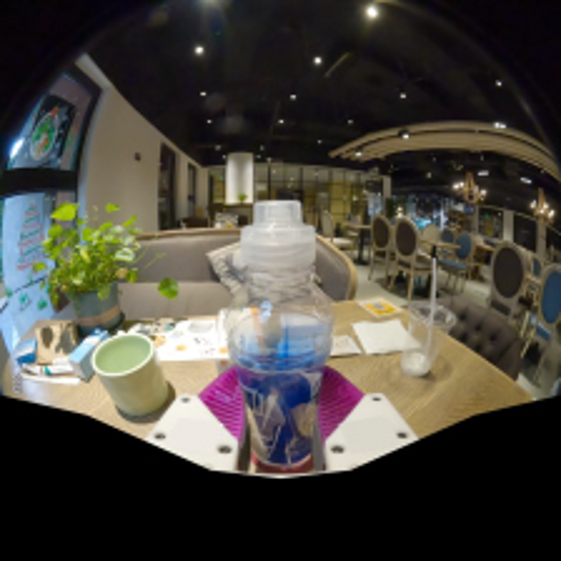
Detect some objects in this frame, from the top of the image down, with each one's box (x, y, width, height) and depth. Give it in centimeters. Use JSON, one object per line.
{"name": "white cylindrical lamp", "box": [225, 153, 28, 52], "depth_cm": 459.7}
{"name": "wooden upholstered chair", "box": [321, 210, 35, 40], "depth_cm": 394.4}
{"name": "wooden upholstered chair", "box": [368, 215, 28, 71], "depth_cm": 278.0}
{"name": "wooden upholstered chair", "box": [396, 218, 35, 83], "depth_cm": 220.4}
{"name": "grey sofa", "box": [120, 228, 236, 93], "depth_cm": 130.8}
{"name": "patterned cushion", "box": [205, 243, 40, 50], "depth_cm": 123.1}
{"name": "clear plastic cup", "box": [401, 301, 55, 75], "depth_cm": 26.2}
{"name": "white paper napkin", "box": [353, 321, 68, 32], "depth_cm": 41.4}
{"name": "light green cup", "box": [93, 333, 75, 83], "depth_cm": 24.2}
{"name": "white paper napkin", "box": [331, 336, 30, 22], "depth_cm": 39.6}

